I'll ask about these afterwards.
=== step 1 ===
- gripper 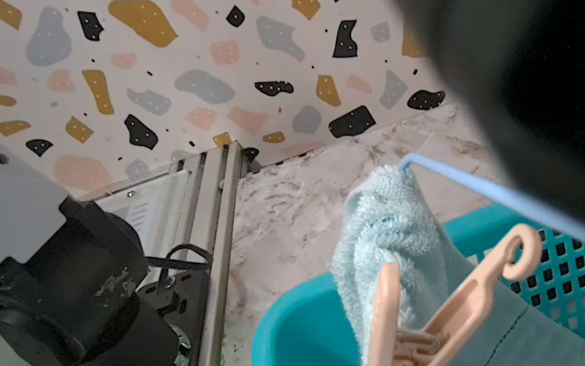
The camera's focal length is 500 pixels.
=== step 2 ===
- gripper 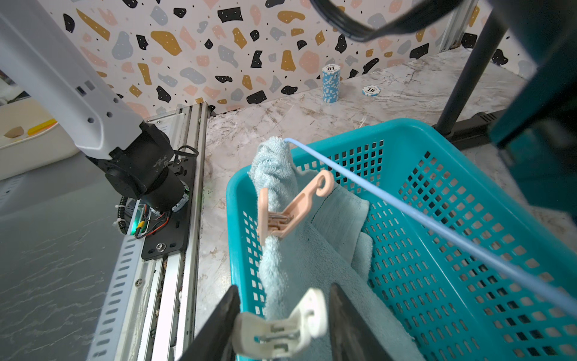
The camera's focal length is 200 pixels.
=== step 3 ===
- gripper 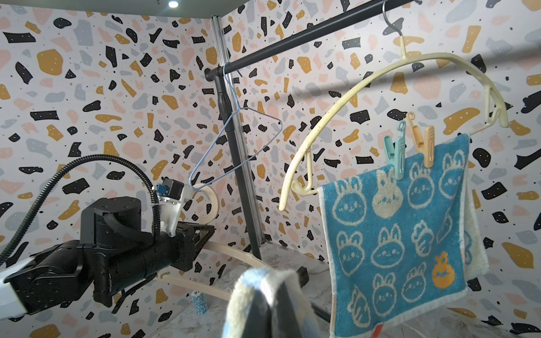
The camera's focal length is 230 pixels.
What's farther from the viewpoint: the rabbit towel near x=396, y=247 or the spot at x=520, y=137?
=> the spot at x=520, y=137
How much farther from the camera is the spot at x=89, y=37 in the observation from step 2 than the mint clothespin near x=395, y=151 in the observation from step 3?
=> 13 centimeters
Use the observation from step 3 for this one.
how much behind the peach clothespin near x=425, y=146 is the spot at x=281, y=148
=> 61 centimeters
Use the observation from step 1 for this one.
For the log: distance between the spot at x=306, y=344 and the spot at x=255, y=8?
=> 42 centimeters
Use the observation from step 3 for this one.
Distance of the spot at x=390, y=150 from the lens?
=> 33 centimeters
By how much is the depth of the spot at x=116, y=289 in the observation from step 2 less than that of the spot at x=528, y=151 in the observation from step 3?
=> 16 centimeters
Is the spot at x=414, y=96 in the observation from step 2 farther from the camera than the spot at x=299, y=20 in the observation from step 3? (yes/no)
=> no
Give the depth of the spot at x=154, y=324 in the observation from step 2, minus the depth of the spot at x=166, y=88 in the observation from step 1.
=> -39 centimeters
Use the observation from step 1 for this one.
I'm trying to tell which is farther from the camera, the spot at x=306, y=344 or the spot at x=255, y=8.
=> the spot at x=255, y=8
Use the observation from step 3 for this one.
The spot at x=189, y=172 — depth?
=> 91 centimeters
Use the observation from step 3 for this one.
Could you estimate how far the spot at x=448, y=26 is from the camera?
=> 50 centimeters
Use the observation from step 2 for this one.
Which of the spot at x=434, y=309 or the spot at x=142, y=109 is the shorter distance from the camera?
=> the spot at x=434, y=309
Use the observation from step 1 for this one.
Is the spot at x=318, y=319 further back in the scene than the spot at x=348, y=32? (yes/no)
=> no
